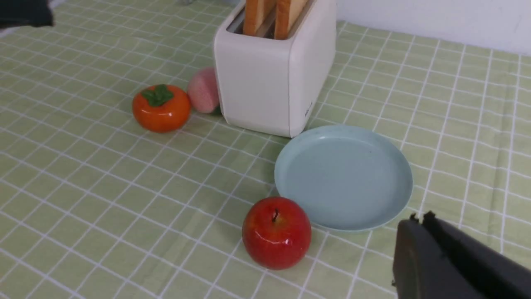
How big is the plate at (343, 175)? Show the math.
Physical size: about 18.8 cm
Opposite edges: (275, 168), (412, 187)
Size in pixels = sqrt((412 - 275)^2 + (187 - 168)^2) = 138 px
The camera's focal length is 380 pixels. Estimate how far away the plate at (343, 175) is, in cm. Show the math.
Depth = focal length * physical size / size in pixels = 380 * 18.8 / 138 = 51.8 cm
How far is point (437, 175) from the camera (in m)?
0.529
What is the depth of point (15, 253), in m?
0.494
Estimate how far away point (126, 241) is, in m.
0.494
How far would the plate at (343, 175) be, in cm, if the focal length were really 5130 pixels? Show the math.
Depth = focal length * physical size / size in pixels = 5130 * 18.8 / 138 = 698.9 cm
